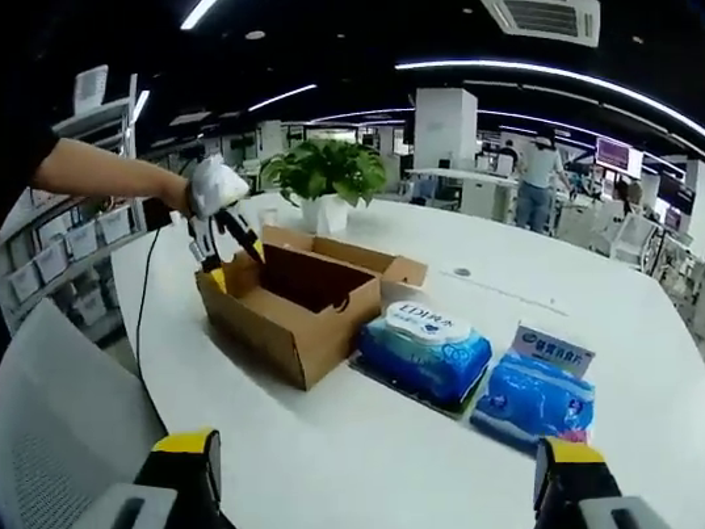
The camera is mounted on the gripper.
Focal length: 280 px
Is pixel [219, 202] at a shallower depth than pixel [468, 411]?
No.
How far away from the viewer does pixel [599, 290] sit?
48.9cm.
If I'm looking through this camera, how far away is pixel [496, 218]?
306.9cm.
Depth estimate for pixel [256, 373], please.
33.0cm.
Distance of pixel [576, 206] from the lens?
220.3cm.
Where along the depth axis is pixel [456, 198], counting from the camera?
438.7cm.
Let me check the distance from pixel [219, 202] to pixel [496, 218].
338.6cm.
Can you measure pixel [468, 411] to pixel [256, 373]?
26.8cm.
